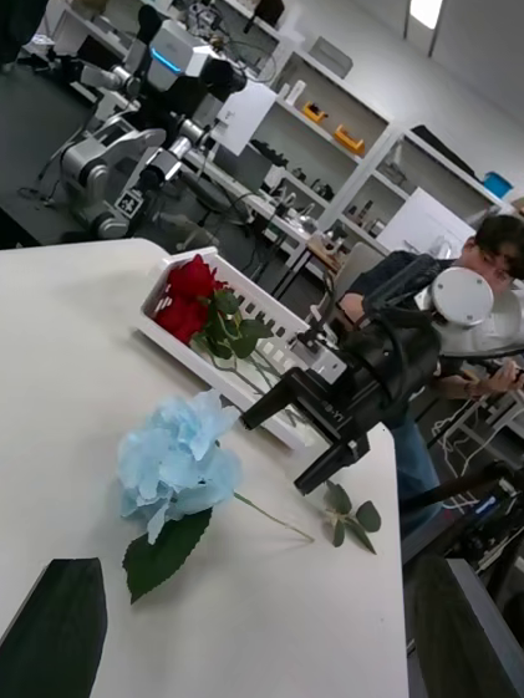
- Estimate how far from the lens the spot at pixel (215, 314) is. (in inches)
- 30.2 in
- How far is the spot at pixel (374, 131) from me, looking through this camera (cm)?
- 536.3 cm
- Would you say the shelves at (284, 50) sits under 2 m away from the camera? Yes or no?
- no
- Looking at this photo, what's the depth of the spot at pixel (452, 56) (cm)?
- 477.5 cm
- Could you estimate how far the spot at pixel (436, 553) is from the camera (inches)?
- 49.1 in
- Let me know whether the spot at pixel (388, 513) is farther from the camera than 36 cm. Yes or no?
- yes
